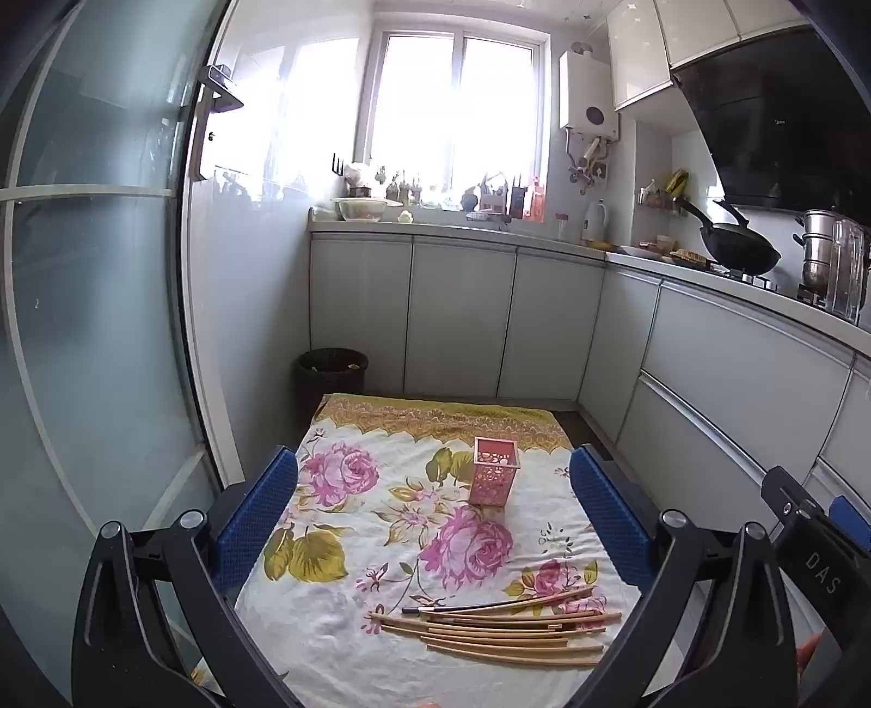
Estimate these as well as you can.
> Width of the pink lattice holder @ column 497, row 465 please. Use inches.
2.7 inches
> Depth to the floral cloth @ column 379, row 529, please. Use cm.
48.3 centimeters
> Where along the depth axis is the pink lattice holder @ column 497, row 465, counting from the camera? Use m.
0.518 meters
